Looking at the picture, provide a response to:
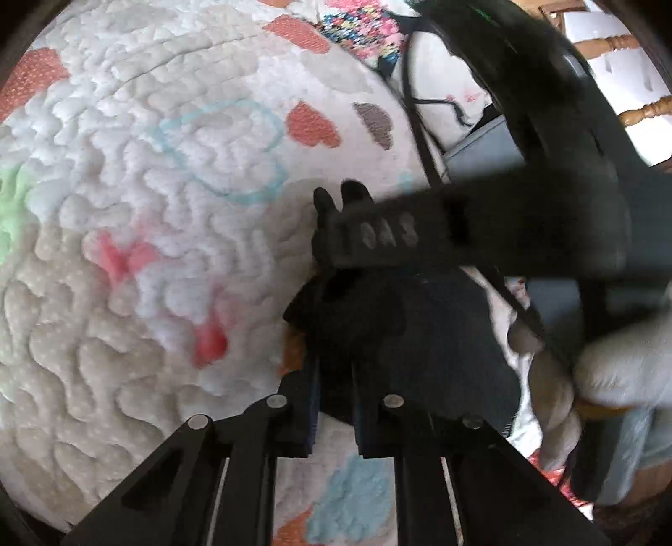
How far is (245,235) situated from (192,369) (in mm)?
73

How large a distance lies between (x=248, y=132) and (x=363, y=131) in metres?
0.15

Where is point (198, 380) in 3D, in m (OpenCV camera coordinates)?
(-0.057, 0.041, 0.092)

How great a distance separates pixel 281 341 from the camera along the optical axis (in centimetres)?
12.9

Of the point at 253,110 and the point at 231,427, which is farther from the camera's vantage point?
the point at 253,110

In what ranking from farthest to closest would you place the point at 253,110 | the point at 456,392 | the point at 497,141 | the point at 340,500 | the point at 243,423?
the point at 497,141
the point at 456,392
the point at 253,110
the point at 340,500
the point at 243,423

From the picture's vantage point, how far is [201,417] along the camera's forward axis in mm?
66

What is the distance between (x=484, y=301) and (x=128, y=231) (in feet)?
1.33

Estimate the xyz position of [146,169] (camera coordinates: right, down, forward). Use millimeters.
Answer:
(-94, -56, 94)

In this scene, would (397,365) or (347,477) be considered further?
(397,365)

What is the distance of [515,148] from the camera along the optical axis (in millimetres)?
353

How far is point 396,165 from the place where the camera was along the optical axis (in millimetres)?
283

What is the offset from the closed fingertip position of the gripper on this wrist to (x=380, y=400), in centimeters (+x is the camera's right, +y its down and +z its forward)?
(1.5, 0.4, -5.2)

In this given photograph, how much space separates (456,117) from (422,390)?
0.41 metres

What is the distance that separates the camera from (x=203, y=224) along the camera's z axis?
0.11 meters

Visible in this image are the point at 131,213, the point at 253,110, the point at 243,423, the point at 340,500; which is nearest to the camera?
the point at 243,423

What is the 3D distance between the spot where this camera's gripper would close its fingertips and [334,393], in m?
0.02

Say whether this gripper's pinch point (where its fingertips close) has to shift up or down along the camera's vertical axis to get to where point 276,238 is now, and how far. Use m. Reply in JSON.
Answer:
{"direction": "up", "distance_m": 0.060}

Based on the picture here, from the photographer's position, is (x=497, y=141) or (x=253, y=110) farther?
(x=497, y=141)

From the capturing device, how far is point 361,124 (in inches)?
9.90

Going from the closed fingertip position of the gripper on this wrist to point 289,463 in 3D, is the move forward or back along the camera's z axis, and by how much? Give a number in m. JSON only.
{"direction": "back", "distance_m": 0.022}

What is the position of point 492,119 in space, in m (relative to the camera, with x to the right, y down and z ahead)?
(0.291, -0.300, 0.339)

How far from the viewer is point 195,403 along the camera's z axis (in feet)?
0.29

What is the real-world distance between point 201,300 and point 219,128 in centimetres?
11.0

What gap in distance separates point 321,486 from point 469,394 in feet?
0.69

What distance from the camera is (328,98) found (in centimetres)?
22.0

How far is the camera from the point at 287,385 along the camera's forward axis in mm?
89
